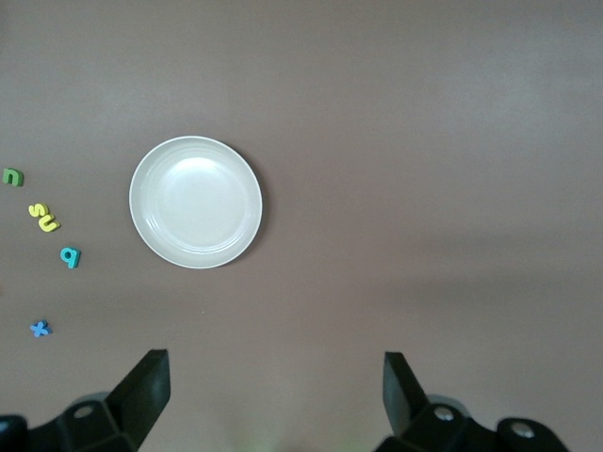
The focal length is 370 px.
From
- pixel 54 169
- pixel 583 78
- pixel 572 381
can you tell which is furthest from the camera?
pixel 572 381

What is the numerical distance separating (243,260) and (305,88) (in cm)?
27.6

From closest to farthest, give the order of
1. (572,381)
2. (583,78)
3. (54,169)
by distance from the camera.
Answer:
(583,78)
(54,169)
(572,381)

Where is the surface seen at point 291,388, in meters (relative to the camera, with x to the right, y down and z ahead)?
(-0.021, 0.276, 0.622)

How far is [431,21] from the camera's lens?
1.647 feet

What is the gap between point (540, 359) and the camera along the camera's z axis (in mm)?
596

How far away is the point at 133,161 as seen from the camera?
0.55 m

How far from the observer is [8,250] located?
58.7 cm

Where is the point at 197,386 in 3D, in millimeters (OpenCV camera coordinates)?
(-184, 276, 628)

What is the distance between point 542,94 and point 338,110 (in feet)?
0.96

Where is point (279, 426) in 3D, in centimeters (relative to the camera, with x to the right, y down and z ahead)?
(-4.3, 35.1, 63.9)

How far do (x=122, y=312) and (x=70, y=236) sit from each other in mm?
147

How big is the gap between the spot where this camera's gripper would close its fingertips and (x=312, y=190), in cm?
40.7

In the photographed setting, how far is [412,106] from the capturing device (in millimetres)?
525

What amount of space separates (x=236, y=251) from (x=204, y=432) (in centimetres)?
35.2

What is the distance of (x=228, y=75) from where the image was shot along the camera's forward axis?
1.716ft

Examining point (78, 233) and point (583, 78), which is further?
point (78, 233)

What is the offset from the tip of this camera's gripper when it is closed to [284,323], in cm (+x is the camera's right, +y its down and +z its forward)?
(-2.2, 9.8, 43.4)

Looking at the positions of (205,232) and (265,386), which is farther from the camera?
(265,386)

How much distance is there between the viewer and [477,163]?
53.8 centimetres

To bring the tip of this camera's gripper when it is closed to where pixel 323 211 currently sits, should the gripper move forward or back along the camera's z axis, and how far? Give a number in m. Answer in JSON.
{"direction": "forward", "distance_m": 0.395}

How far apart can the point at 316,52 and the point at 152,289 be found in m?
0.45

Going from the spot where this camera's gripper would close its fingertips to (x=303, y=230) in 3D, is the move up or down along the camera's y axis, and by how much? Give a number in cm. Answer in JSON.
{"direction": "up", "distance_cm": 5.5}

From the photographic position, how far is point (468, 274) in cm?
57.2

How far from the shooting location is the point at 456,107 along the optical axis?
1.717ft

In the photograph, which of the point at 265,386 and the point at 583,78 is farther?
the point at 265,386

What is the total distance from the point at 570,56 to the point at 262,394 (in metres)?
0.70
